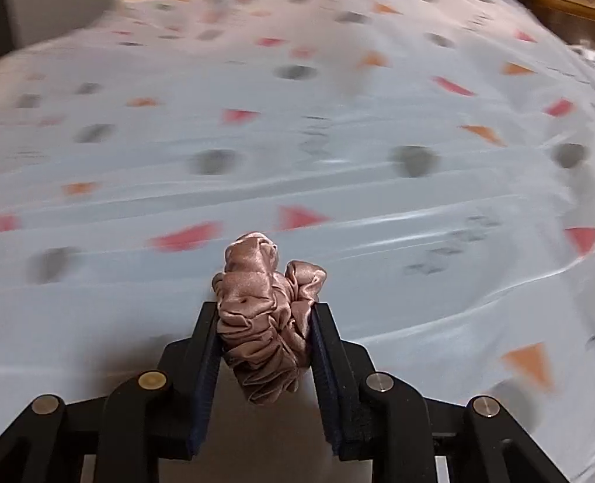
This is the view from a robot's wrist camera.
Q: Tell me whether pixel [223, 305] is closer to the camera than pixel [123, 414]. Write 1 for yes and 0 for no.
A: 0
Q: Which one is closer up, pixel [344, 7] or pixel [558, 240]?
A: pixel [558, 240]
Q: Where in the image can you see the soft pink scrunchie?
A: [266, 324]
